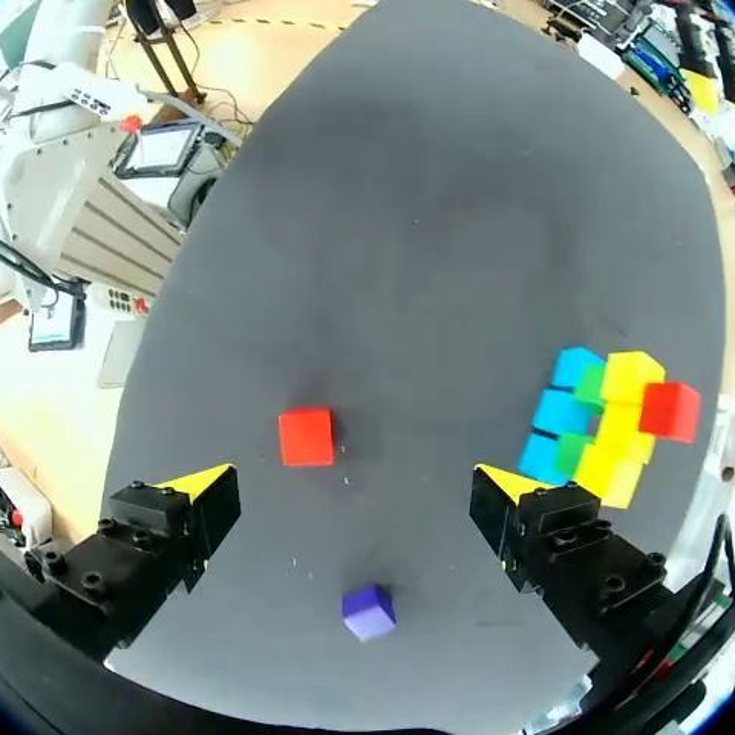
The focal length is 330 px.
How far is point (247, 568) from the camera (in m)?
0.201
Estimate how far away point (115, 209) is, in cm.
35.4
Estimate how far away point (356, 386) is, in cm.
21.4
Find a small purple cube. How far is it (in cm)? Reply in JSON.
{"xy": [368, 610], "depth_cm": 17.7}
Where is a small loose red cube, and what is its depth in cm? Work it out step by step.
Pixel: (303, 435)
Edge pixels: (279, 437), (334, 437)
Size in the image = 334 − 279 = 55 px
Real size ≈ 3.2 cm
Depth = focal length × real size / size in the image = 330 × 3.2 / 55 = 19.2 cm
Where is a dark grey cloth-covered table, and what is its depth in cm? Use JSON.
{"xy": [403, 231], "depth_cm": 22.1}
